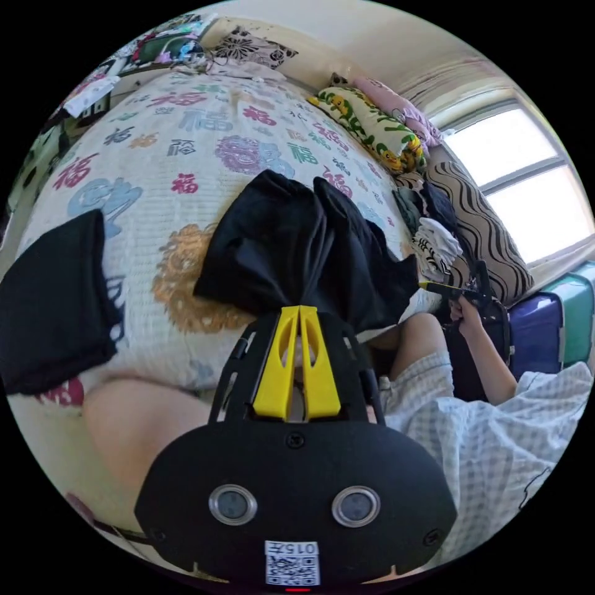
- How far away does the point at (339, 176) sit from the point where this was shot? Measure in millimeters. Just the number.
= 562
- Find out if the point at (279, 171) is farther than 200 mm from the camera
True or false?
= True
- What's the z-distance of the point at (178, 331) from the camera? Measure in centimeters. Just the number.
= 21.0
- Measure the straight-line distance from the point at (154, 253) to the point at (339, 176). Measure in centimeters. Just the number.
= 66.6
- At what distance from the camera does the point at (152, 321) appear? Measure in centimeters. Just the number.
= 18.8
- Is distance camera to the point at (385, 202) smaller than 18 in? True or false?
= False
